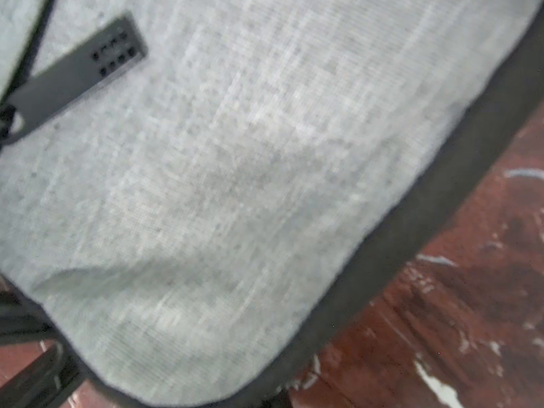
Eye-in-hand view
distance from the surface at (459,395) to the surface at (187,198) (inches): 3
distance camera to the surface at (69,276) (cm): 9
